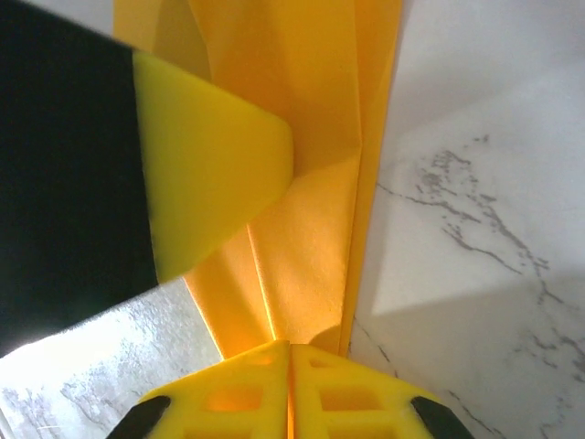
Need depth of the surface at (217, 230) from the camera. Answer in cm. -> 6.1 cm
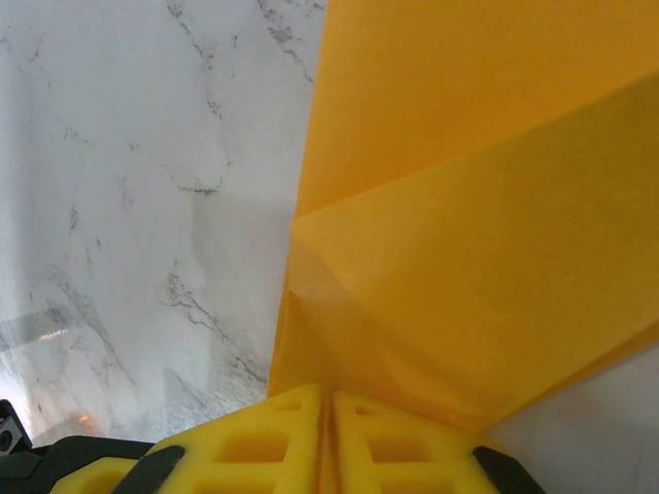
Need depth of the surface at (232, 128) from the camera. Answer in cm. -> 9.8 cm
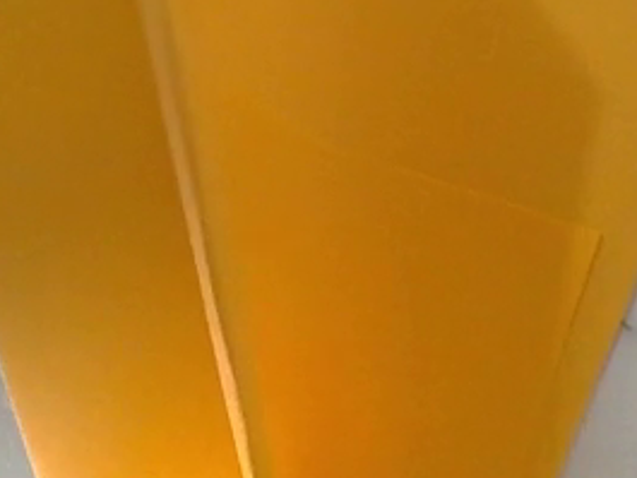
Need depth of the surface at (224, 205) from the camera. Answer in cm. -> 10.4 cm
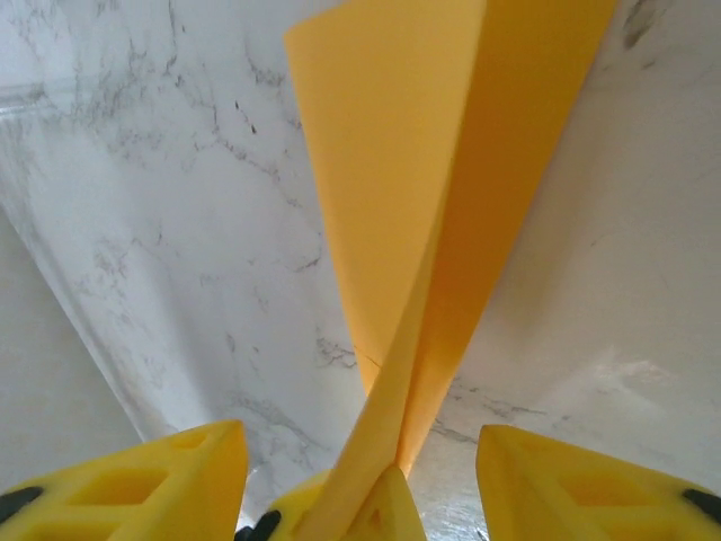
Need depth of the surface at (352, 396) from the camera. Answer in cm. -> 18.0 cm
